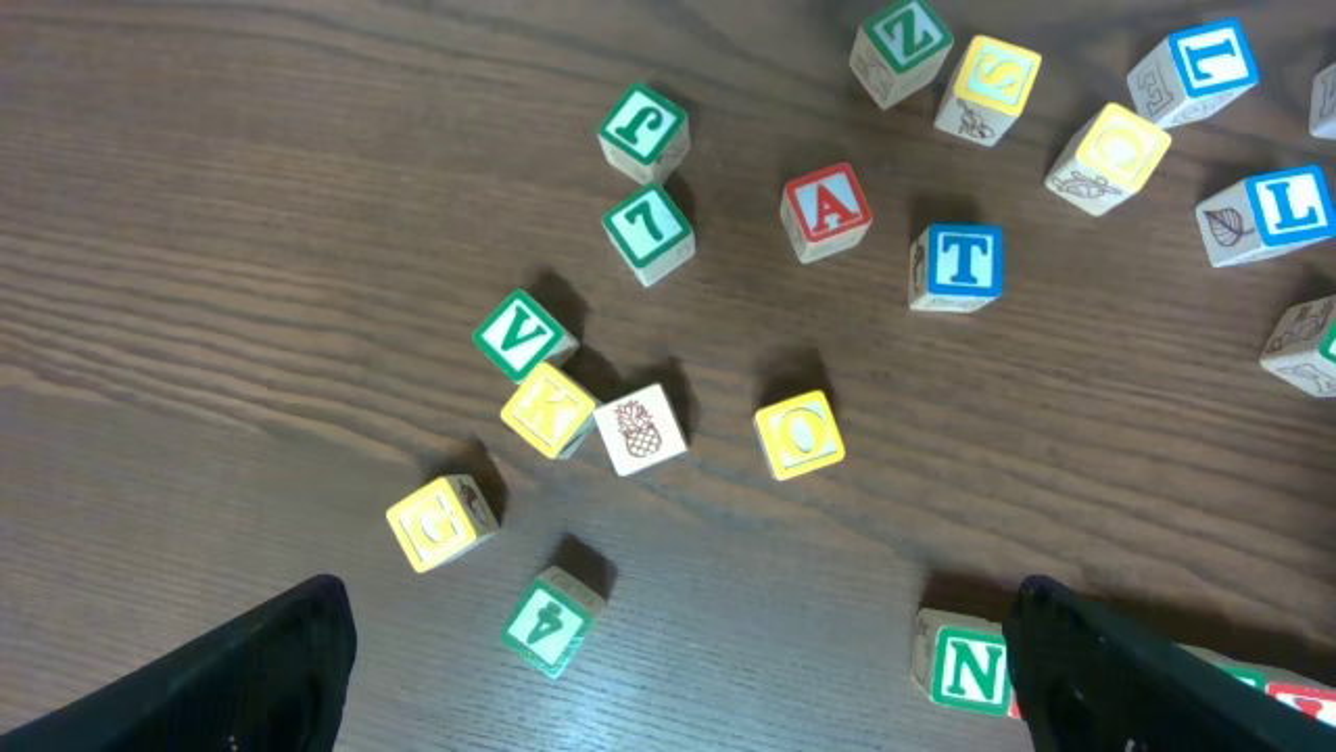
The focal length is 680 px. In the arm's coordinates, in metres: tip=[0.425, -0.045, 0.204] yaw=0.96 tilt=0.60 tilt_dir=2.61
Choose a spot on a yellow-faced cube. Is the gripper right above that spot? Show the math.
Yellow-faced cube: pixel (796, 425)
Going straight down, the gripper lands at: (694, 521)
Offset right in the image ~ 0.042 m
Offset up in the image ~ 0.041 m
Image right, in the arm's axes = (cos(yaw), sin(yaw)) = (cos(0.96), sin(0.96)) = (0.574, 0.819)
Image up, in the arm's axes = (-sin(yaw), cos(yaw)) = (-0.819, 0.574)
Move = offset right * image right + offset up * image up = 0.042 * (0.574, 0.819) + 0.041 * (-0.819, 0.574) = (-0.009, 0.058) m
Target = tip + move = (0.425, -0.045) + (-0.009, 0.058) = (0.416, 0.013) m
Length of the move = sqrt((-0.009)**2 + 0.058**2) = 0.059 m
Lined up (within 0.02 m)? 0.059 >= 0.02, so no
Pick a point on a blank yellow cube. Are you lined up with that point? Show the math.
Blank yellow cube: pixel (443, 521)
Going straight down, the gripper lands at: (694, 521)
Offset right in the image ~ -0.103 m
Offset up in the image ~ 0.000 m
Image right, in the arm's axes = (cos(yaw), sin(yaw)) = (cos(0.96), sin(0.96)) = (0.574, 0.819)
Image up, in the arm's axes = (-sin(yaw), cos(yaw)) = (-0.819, 0.574)
Move = offset right * image right + offset up * image up = -0.103 * (0.574, 0.819) + 0.000 * (-0.819, 0.574) = (-0.059, -0.084) m
Target = tip + move = (0.425, -0.045) + (-0.059, -0.084) = (0.366, -0.129) m
Length of the move = sqrt((-0.059)**2 + (-0.084)**2) = 0.103 m
Lined up (within 0.02 m)? 0.103 >= 0.02, so no
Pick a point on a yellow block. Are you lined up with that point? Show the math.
Yellow block: pixel (1124, 145)
Going straight down, the gripper lands at: (694, 521)
Offset right in the image ~ 0.179 m
Offset up in the image ~ 0.157 m
Image right, in the arm's axes = (cos(yaw), sin(yaw)) = (cos(0.96), sin(0.96)) = (0.574, 0.819)
Image up, in the arm's axes = (-sin(yaw), cos(yaw)) = (-0.819, 0.574)
Move = offset right * image right + offset up * image up = 0.179 * (0.574, 0.819) + 0.157 * (-0.819, 0.574) = (-0.026, 0.237) m
Target = tip + move = (0.425, -0.045) + (-0.026, 0.237) = (0.399, 0.192) m
Length of the move = sqrt((-0.026)**2 + 0.237**2) = 0.238 m
Lined up (within 0.02 m)? 0.238 >= 0.02, so no
